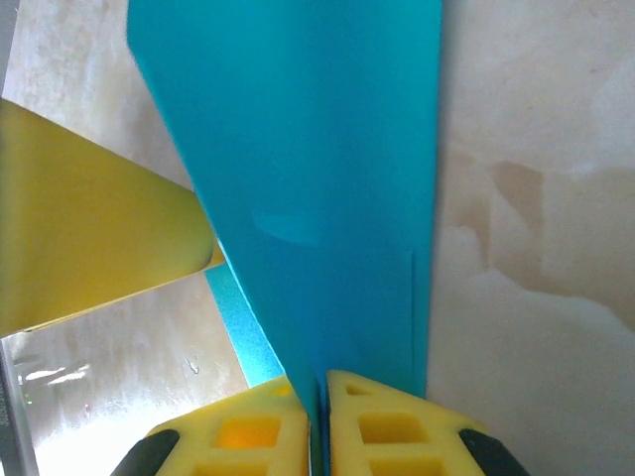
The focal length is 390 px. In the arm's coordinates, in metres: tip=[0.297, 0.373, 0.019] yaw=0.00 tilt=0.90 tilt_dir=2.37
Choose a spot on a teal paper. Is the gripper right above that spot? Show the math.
Teal paper: pixel (333, 101)
Where the gripper would land: (340, 383)
Gap right in the image: about 0.010 m
Gap up in the image: about 0.068 m
Image right, in the arm's axes = (cos(yaw), sin(yaw)) = (cos(0.00), sin(0.00)) = (1.000, 0.000)
Image up, in the arm's axes = (-sin(yaw), cos(yaw)) = (0.000, 1.000)
Move = gap right * image right + gap up * image up = 0.010 * (1.000, 0.000) + 0.068 * (0.000, 1.000) = (0.010, 0.068) m
Goal = tip + move = (0.297, 0.373) + (0.010, 0.068) = (0.307, 0.441) m
Length of the move = sqrt(0.010^2 + 0.068^2) = 0.069 m
Lined up (within 0.02 m)? 0.069 >= 0.02, so no
